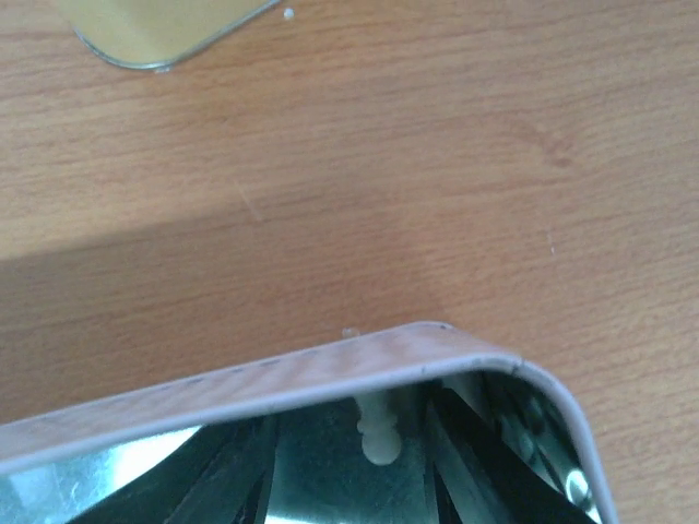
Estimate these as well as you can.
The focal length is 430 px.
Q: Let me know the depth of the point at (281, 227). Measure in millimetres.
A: Roughly 106mm from the viewpoint.
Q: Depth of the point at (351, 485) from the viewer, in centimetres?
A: 9.9cm, roughly.
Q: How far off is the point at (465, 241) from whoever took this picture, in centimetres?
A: I'd say 10.6cm.
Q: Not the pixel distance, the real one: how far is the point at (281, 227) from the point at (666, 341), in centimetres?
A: Around 9.9cm, point to point.
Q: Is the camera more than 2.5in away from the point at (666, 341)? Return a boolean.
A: True
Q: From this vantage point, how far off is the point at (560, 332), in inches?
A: 4.1in or so.
